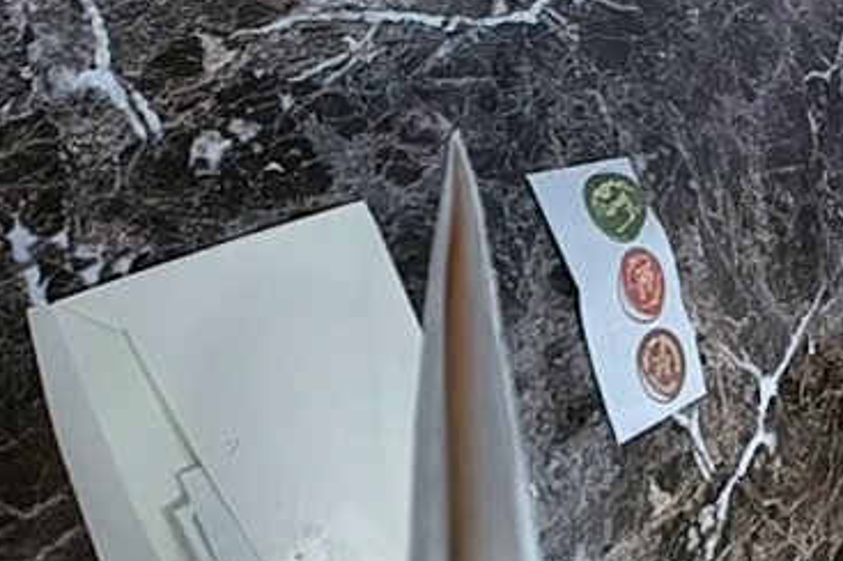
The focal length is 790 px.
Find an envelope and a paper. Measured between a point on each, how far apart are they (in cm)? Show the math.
Envelope: at (235, 380), depth ≈ 22.7 cm
Paper: at (612, 237), depth ≈ 32.2 cm
Difference across the image ≈ 14.4 cm
Depth difference = 32.2 - 22.7 = 9.5 cm
Total distance = √(difference across the image² + depth difference²) = √(14.4² + 9.5²) = 17.3 cm
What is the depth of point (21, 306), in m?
0.199
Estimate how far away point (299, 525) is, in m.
0.228
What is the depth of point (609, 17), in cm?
36.6
